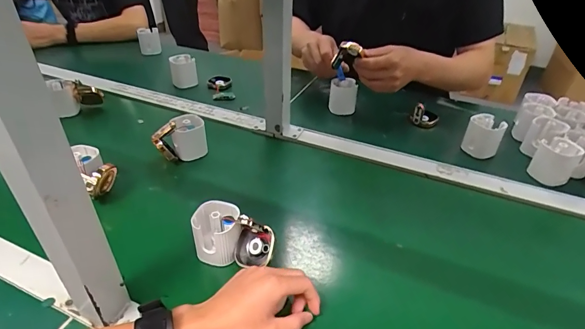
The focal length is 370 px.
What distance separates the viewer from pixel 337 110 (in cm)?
80.5

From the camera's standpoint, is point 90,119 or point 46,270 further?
point 90,119

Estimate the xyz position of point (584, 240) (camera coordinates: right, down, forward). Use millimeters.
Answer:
(444, 116, 558)

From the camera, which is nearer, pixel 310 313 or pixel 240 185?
pixel 310 313

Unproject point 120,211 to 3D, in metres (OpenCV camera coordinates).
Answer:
(-0.276, 0.075, 0.586)

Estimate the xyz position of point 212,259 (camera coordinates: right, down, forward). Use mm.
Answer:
(-102, 121, 469)

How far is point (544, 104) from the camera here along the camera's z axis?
0.743 meters

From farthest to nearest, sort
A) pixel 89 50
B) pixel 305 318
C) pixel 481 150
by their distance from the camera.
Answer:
pixel 89 50 → pixel 481 150 → pixel 305 318

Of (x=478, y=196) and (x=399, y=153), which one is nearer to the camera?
(x=478, y=196)

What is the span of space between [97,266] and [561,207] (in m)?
0.674

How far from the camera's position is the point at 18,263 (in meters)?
0.463

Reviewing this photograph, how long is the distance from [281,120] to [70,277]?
1.476 feet

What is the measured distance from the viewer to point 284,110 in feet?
2.301

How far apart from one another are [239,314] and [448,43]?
2.842 ft

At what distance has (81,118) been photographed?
2.673 feet

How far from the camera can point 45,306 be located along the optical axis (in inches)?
16.57

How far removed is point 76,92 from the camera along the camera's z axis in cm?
80.7

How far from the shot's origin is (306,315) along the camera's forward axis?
405 millimetres

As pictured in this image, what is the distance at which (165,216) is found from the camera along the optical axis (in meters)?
0.602

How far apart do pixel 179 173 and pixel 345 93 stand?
15.03 inches

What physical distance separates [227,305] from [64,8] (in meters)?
1.625

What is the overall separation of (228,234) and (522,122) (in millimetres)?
622

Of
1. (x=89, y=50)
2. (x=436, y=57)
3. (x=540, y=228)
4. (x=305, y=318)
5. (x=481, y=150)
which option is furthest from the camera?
(x=89, y=50)
